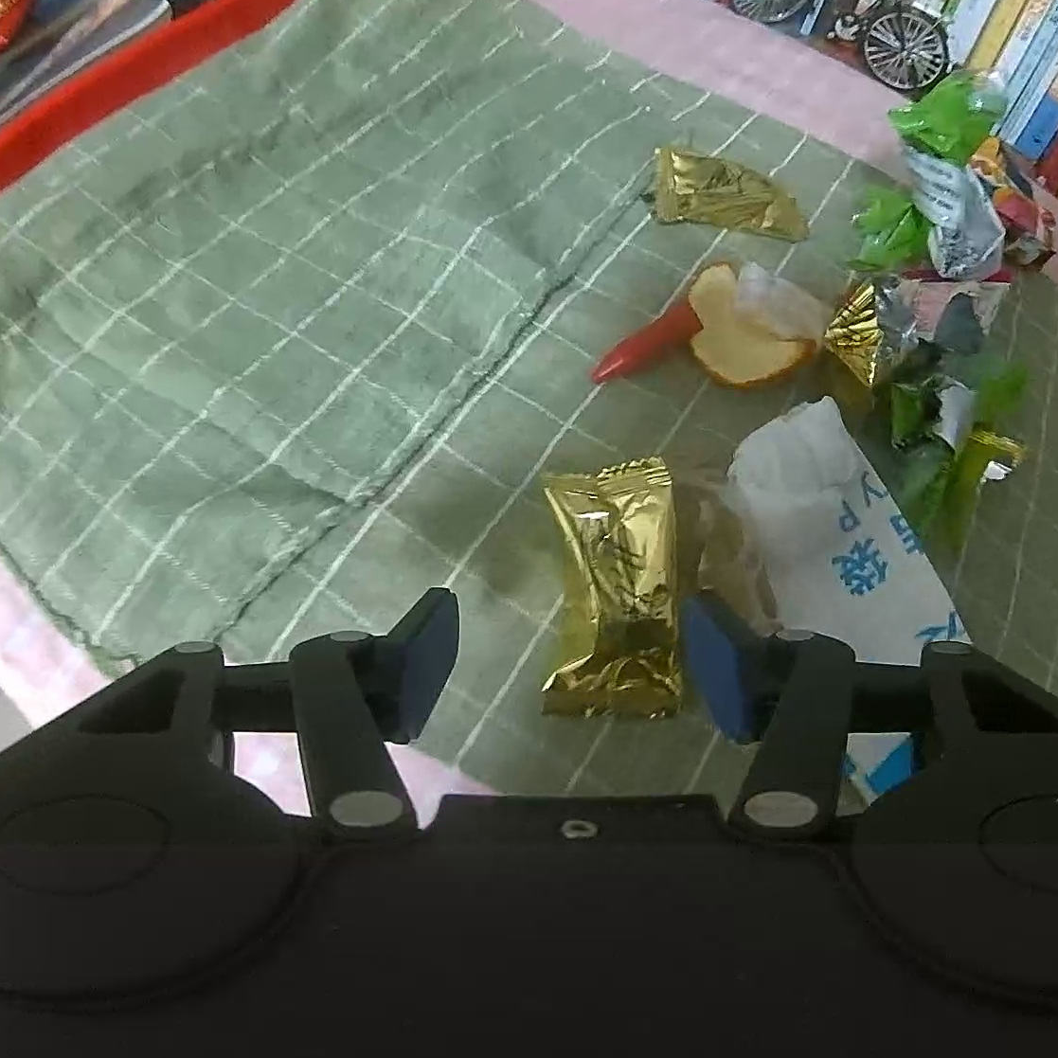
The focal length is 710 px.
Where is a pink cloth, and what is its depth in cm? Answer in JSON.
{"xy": [677, 26], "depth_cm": 42.1}
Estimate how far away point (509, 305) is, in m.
0.252
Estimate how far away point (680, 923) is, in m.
0.045
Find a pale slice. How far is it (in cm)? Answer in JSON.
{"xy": [739, 337], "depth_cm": 25.4}
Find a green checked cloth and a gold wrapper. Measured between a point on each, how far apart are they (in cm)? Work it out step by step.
Green checked cloth: pixel (251, 262), depth ≈ 24.9 cm
Gold wrapper: pixel (610, 583), depth ≈ 18.9 cm
Gap in the image plane ≈ 17.3 cm
Depth gap = 24.9 - 18.9 = 6.0 cm
Distance = √(gap in the image plane² + depth gap²) = √(17.3² + 6.0²) = 18.3 cm
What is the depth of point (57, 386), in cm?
20.8
